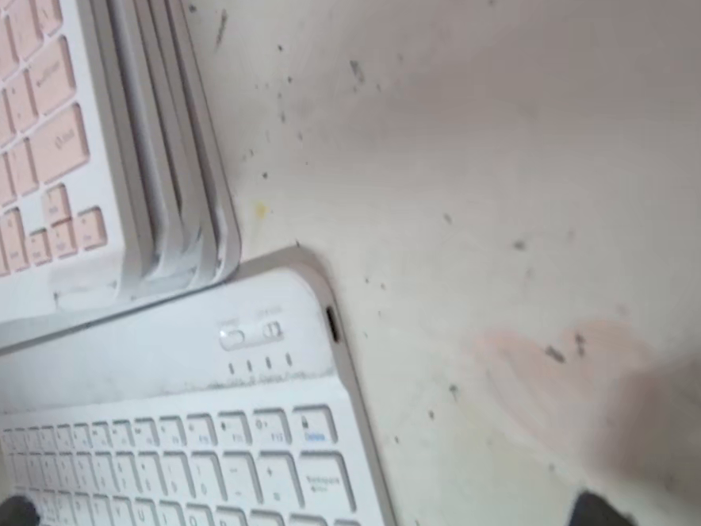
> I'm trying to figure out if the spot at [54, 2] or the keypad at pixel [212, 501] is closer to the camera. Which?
the spot at [54, 2]
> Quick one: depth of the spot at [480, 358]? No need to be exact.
around 13 centimetres
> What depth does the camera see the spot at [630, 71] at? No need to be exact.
around 10 centimetres
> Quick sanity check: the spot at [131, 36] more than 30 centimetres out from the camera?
no
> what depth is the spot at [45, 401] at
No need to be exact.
around 26 centimetres
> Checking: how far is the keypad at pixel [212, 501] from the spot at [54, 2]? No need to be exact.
around 16 centimetres
